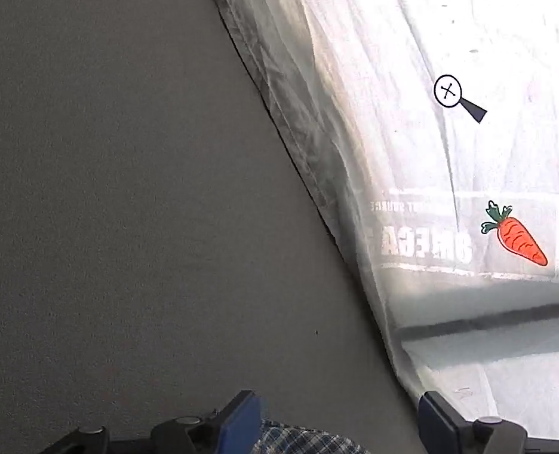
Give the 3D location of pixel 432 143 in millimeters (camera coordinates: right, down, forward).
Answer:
(132, -77, 372)

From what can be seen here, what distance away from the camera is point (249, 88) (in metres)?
0.396

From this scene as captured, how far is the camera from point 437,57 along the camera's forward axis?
340 mm

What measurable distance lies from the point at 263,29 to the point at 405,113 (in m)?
0.157

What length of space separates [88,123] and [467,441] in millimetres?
270

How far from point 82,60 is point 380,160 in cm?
27.4

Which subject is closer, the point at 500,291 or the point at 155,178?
the point at 155,178

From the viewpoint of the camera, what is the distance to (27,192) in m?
0.222

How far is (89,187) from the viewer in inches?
9.96

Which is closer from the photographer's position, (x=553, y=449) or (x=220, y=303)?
(x=553, y=449)

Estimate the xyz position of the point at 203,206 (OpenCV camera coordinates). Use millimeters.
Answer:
(-55, -15, 319)

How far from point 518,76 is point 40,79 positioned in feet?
1.119

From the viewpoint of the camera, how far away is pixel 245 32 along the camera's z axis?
1.296 feet

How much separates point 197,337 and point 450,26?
0.309 m

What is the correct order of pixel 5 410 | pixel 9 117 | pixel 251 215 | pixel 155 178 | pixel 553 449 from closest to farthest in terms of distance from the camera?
1. pixel 553 449
2. pixel 5 410
3. pixel 9 117
4. pixel 155 178
5. pixel 251 215

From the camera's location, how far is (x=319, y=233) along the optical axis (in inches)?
16.46

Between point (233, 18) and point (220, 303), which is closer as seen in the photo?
point (220, 303)

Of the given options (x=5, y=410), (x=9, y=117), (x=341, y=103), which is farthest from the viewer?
(x=341, y=103)

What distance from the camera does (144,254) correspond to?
271mm

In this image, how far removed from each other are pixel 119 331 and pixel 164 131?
0.144 metres

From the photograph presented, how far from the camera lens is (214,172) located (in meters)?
0.337

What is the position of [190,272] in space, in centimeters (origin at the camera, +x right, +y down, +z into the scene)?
(-6.0, 2.9, 29.5)

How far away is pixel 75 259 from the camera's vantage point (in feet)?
0.770
